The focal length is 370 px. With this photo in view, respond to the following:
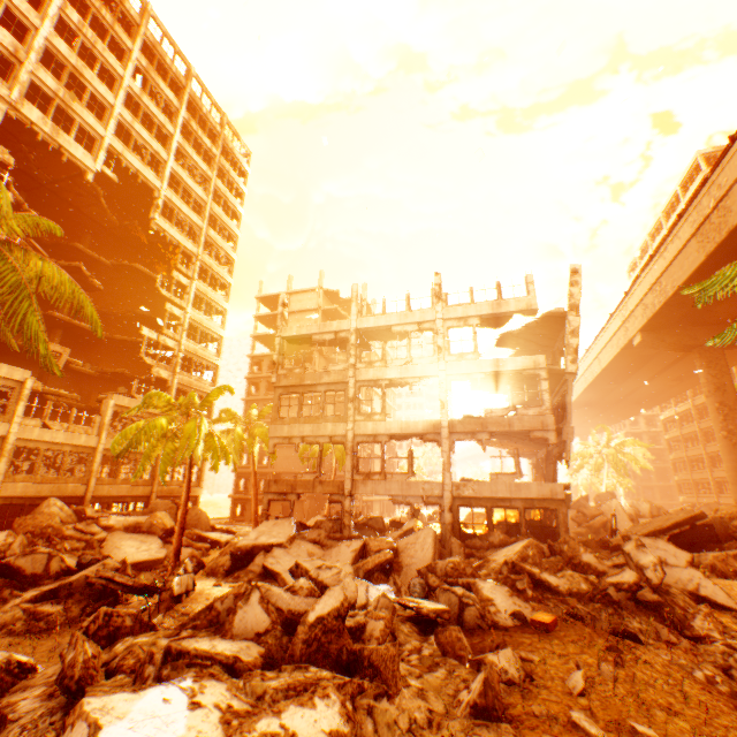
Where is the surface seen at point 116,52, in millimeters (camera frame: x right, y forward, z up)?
(-19044, 27891, 23925)

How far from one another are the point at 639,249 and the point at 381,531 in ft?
213

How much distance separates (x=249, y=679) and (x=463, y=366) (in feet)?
52.6

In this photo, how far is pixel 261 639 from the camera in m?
6.44

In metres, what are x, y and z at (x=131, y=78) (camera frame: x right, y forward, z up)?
(-18.56, 28.91, 22.72)

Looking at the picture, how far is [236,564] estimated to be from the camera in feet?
52.6

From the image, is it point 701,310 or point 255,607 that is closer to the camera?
point 255,607

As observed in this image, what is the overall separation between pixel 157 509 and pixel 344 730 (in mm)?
22739

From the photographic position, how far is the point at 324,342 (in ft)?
79.4

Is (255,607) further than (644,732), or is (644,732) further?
(255,607)

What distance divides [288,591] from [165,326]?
28.4 meters

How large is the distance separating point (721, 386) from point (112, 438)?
42801 mm

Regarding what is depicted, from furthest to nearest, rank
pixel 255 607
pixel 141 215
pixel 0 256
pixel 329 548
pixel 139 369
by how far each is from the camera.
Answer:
pixel 139 369 > pixel 141 215 > pixel 329 548 > pixel 0 256 > pixel 255 607

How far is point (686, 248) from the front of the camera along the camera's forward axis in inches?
825

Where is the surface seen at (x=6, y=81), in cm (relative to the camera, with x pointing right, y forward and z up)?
(-2050, 2086, 1626)

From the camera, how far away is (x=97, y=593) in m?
12.9

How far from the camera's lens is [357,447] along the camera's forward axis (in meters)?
19.6

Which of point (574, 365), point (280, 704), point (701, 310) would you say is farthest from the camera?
point (701, 310)

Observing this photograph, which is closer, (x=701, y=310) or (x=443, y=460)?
(x=443, y=460)

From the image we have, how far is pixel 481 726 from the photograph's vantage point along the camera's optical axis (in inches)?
192

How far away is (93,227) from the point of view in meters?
31.1

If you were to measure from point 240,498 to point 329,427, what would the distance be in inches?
1247

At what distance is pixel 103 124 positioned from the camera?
26.3m
